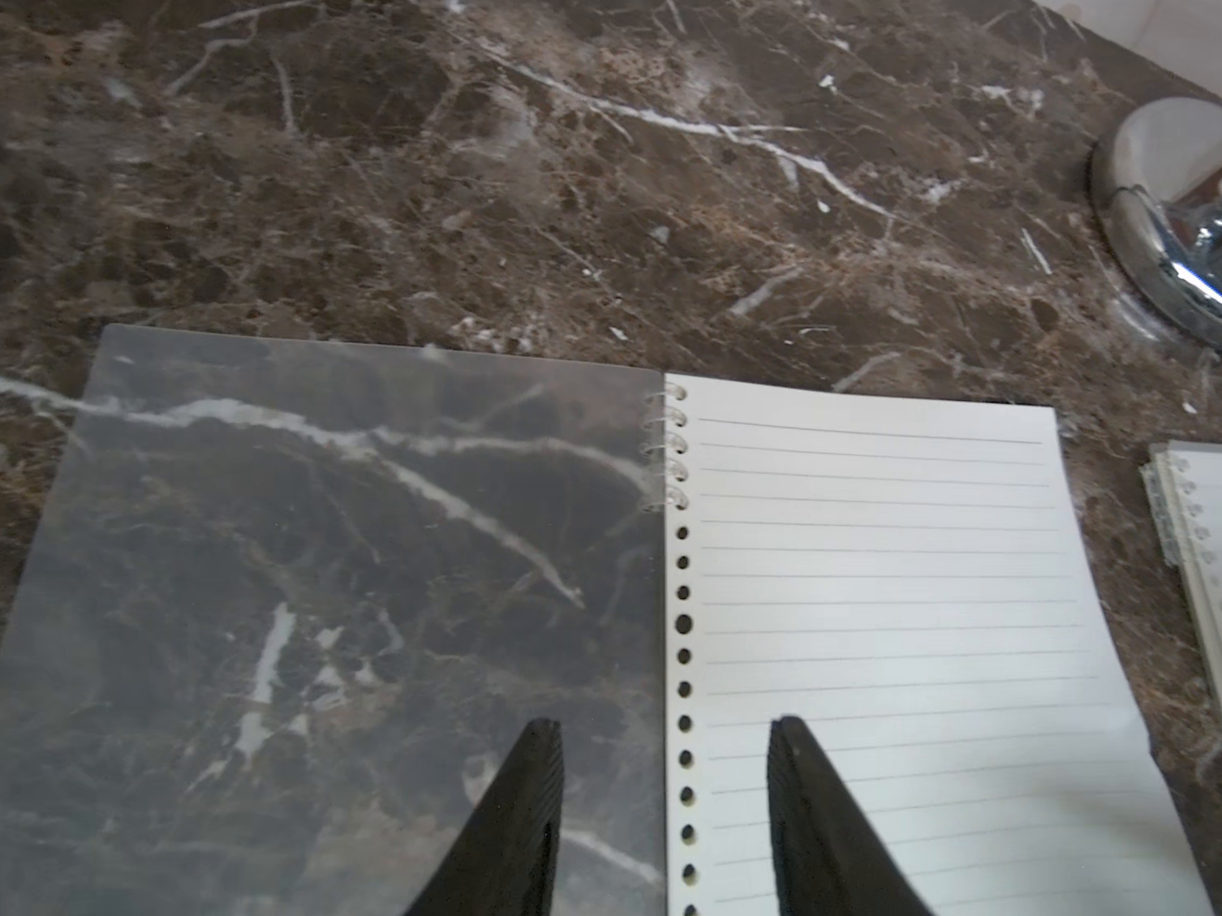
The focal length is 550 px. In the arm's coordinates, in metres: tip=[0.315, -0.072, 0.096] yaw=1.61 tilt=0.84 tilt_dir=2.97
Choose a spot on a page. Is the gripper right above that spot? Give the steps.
Page: at (881, 592)
Where the gripper would land: (600, 706)
Gap right in the image ≈ 0.104 m
Gap up in the image ≈ 0.035 m
Image right, in the arm's axes = (cos(yaw), sin(yaw)) = (cos(1.61), sin(1.61)) = (-0.039, 0.999)
Image up, in the arm's axes = (-sin(yaw), cos(yaw)) = (-0.999, -0.039)
Move = gap right · image right + gap up · image up = 0.104 · (-0.039, 0.999) + 0.035 · (-0.999, -0.039) = (-0.039, 0.103) m
Target = tip + move = (0.315, -0.072) + (-0.039, 0.103) = (0.276, 0.031) m
Distance to move = √((-0.039)² + 0.103²) = 0.110 m
Lined up (within 0.02 m)? 0.110 ≥ 0.02, so no
